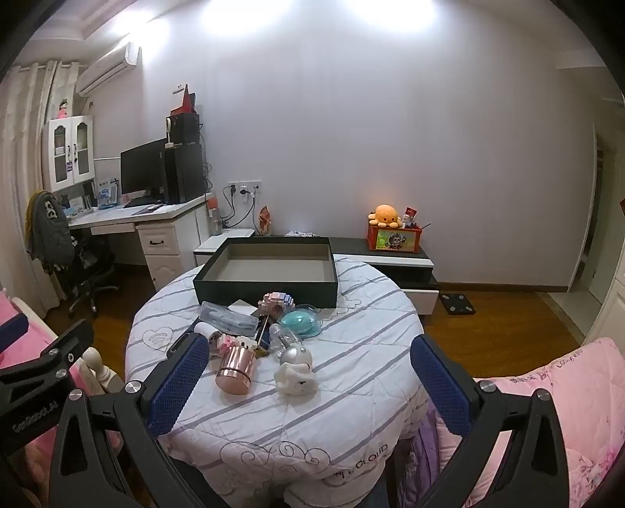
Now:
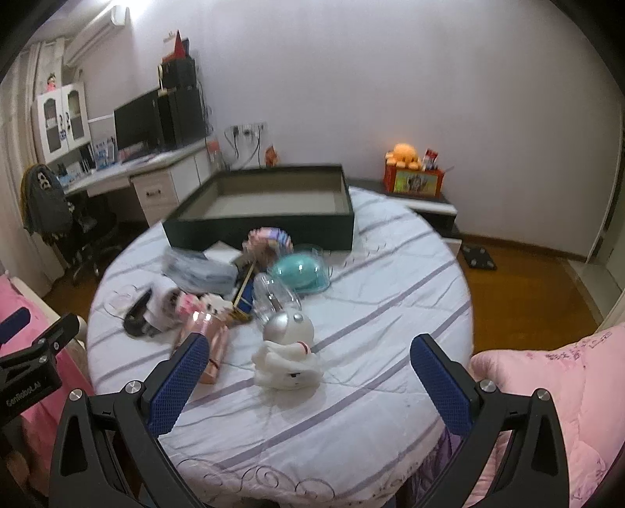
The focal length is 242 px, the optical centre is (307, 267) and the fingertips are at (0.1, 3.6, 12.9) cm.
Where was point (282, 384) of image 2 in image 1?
[293, 390]
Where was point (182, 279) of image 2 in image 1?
[219, 325]
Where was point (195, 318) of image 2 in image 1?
[233, 351]
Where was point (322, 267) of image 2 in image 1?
[316, 319]
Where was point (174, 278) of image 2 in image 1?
[212, 324]
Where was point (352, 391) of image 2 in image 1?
[338, 395]
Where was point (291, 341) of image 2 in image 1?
[300, 362]
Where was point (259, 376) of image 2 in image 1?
[280, 385]
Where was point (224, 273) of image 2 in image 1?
[249, 322]
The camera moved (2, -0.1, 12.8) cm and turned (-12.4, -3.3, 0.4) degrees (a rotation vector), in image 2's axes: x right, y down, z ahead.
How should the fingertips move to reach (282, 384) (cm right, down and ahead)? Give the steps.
In image 1: (293, 390)
Lens distortion: too large to triangulate
Depth: about 17.0 cm
Right of the camera: about -2.0 cm
Down from the camera: about 8.9 cm
Offset = (right, down, depth) - fingertips = (-2.0, 8.9, 17.0) - (0.1, 3.6, 12.9) = (-2.1, 5.3, 4.1) cm
Would the fingertips close on that exact spot? no
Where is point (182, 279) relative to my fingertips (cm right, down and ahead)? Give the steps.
In image 1: (219, 325)
Lens distortion: too large to triangulate
Depth: about 23.1 cm
Right of the camera: about -13.3 cm
Down from the camera: about 1.2 cm
Offset = (right, down, depth) - fingertips = (-13.3, 1.2, 23.1) - (0.1, 3.6, 12.9) = (-13.4, -2.4, 10.2) cm
Would the fingertips close on that exact spot? no
